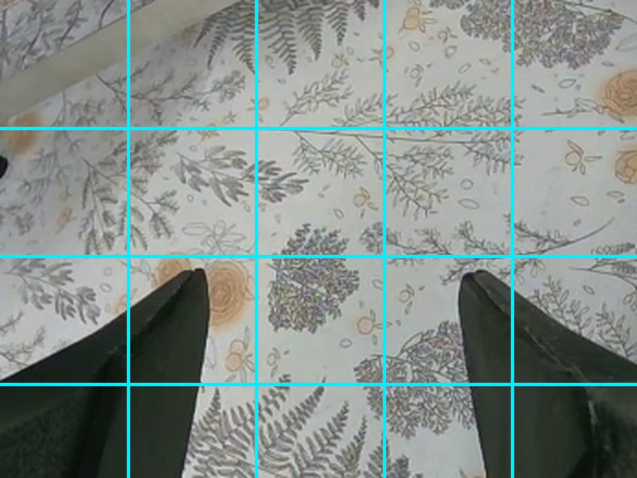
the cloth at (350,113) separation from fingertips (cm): 29.4
